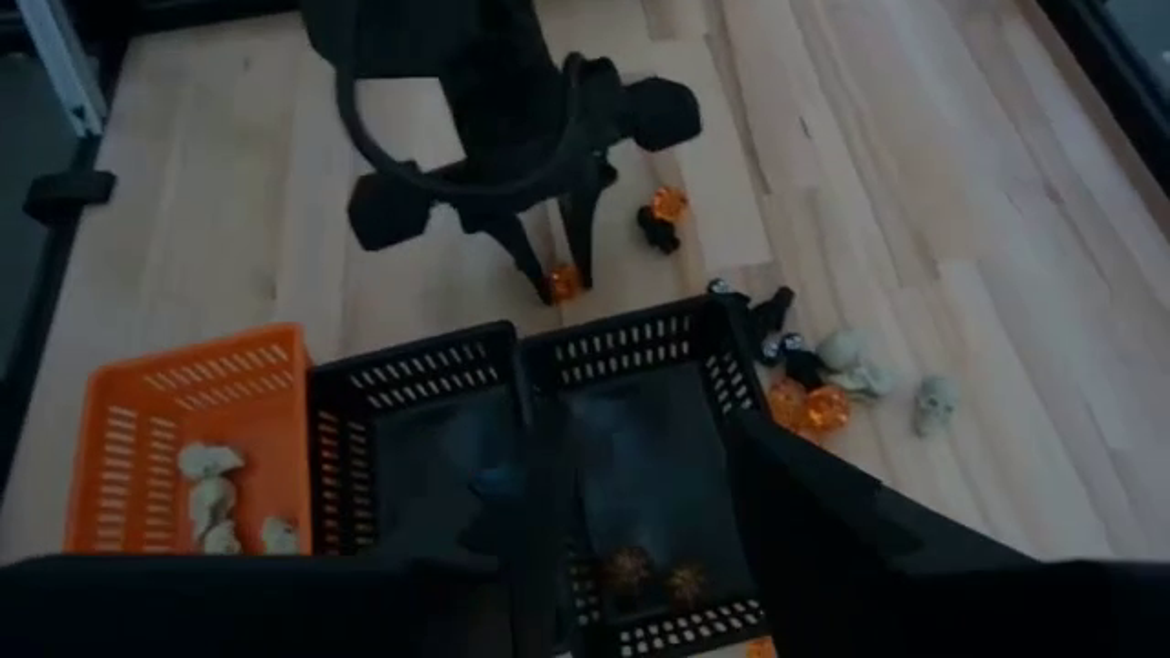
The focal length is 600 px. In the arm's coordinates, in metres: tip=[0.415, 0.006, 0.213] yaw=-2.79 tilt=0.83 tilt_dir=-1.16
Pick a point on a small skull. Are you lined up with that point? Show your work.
Small skull: pixel (936, 403)
Where the gripper would land if it went straight down: (637, 562)
Gap right in the picture ≈ 0.163 m
Gap up in the picture ≈ 0.078 m
Picture right, in the arm's axes = (cos(yaw), sin(yaw)) = (cos(-2.79), sin(-2.79)) = (-0.939, -0.344)
Picture up, in the arm's axes = (-sin(yaw), cos(yaw)) = (0.344, -0.939)
Move = gap right * picture right + gap up * picture up = 0.163 * (-0.939, -0.344) + 0.078 * (0.344, -0.939) = (-0.126, -0.129) m
New position = tip + move = (0.415, 0.006) + (-0.126, -0.129) = (0.289, -0.123) m
Distance to move = sqrt((-0.126)^2 + (-0.129)^2) = 0.180 m
Lined up (within 0.02 m)? 0.180 >= 0.02, so no
